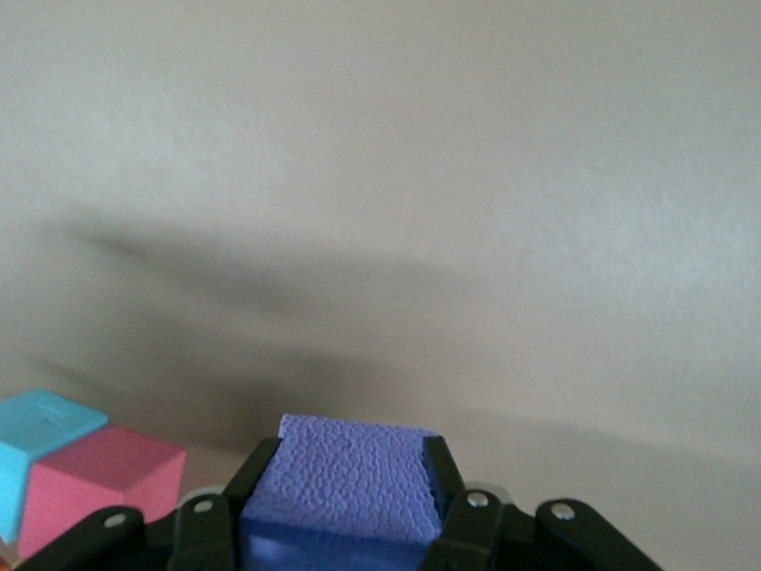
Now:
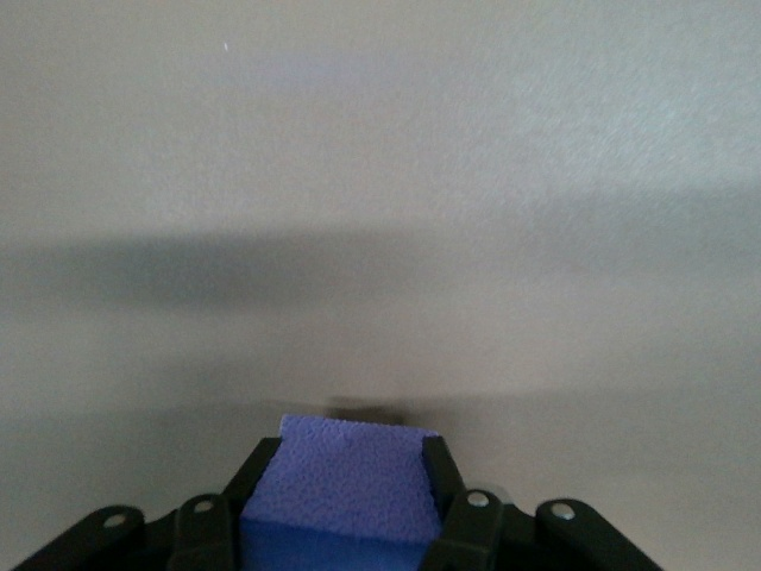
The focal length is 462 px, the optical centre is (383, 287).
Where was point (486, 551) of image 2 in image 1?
on the gripper
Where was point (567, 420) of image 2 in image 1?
[286, 368]
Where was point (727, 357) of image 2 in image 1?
[385, 358]
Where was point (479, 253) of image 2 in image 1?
[261, 248]
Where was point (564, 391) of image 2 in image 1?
[288, 349]
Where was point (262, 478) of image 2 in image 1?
on the gripper
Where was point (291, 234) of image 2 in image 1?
[163, 204]
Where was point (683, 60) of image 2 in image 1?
[397, 173]
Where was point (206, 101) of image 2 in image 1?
[141, 114]
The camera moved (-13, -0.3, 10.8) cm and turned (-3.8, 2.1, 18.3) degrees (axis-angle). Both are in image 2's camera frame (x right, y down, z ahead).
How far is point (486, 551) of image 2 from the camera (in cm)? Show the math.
In image 1: it moves with the camera, so can't triangulate
Depth ≈ 9.0 cm
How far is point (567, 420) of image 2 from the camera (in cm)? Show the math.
In image 1: (286, 368)
Lens distortion: small
Without the rotation = (286, 368) rotated by (3.8, -2.1, -18.3) degrees = (295, 367)
Parallax in x = 295 − 567 = -272 px
Pixels from centre = 295 − 383 = -88 px
Depth = (focal length × move right − pixels from centre × move ahead) ÷ parallax = (462 × (-13) − (-88) × 10.8) ÷ (-272) = (-6006 − (-950.4)) ÷ (-272) = -5055.6 ÷ (-272) = 18.6 cm
